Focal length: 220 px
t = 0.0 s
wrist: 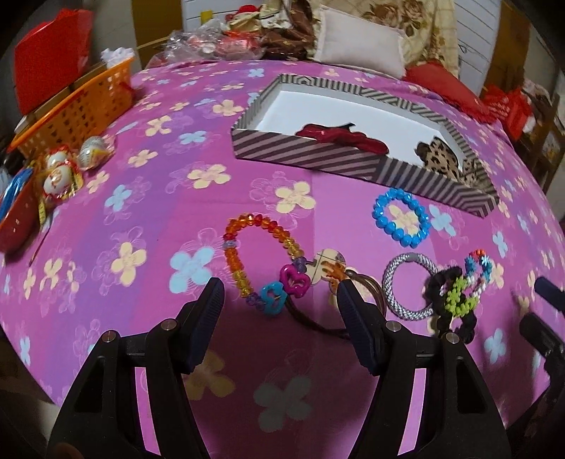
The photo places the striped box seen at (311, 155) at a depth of 20 centimeters.
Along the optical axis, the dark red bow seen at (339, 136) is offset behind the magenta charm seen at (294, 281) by 3 centimeters.
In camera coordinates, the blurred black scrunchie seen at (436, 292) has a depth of 13 centimeters.
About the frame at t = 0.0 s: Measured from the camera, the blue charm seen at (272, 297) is 14 centimeters away.
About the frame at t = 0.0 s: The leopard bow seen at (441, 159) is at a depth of 18 centimeters.
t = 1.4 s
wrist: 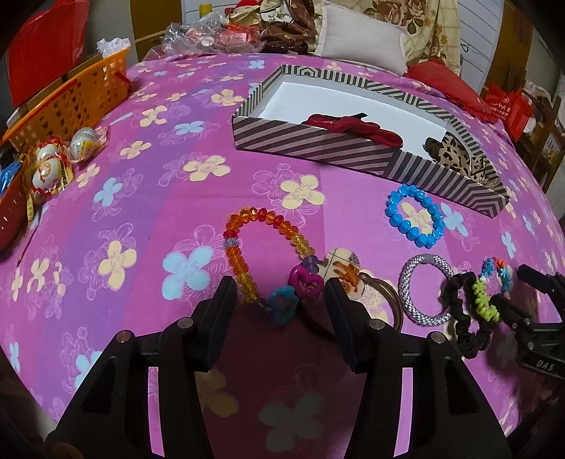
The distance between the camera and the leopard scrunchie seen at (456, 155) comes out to 16 centimeters.
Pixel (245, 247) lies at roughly 14 centimeters from the camera.
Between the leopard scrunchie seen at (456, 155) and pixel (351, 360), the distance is 23 centimeters.
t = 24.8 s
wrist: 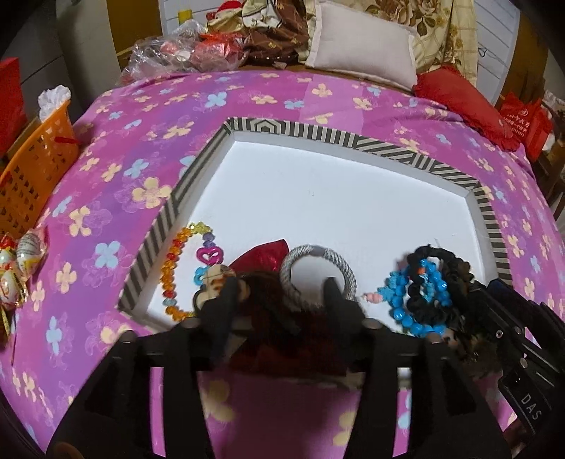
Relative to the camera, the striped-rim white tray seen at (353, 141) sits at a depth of 22 centimeters.
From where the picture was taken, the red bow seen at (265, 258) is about 16 centimeters away.
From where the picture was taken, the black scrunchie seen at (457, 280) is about 14 centimeters away.
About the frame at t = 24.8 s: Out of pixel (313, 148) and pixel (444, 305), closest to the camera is pixel (444, 305).
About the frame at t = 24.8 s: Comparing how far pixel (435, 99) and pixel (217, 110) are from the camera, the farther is pixel (435, 99).
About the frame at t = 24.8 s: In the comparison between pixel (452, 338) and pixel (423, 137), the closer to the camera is pixel (452, 338).
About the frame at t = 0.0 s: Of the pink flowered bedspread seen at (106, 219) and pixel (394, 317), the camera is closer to pixel (394, 317).
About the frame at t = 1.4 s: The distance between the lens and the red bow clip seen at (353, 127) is 15 centimeters.
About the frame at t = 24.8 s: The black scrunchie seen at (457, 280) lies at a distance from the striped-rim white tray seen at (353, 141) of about 18 centimeters.
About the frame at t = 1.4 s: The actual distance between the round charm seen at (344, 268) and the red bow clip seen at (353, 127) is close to 11 centimeters.
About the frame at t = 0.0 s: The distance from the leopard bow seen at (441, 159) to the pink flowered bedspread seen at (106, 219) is 37 centimeters.
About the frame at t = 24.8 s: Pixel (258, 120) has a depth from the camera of 22 centimeters.
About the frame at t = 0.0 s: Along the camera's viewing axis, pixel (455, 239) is 17 centimeters out.
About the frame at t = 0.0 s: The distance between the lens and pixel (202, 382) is 11 centimeters.
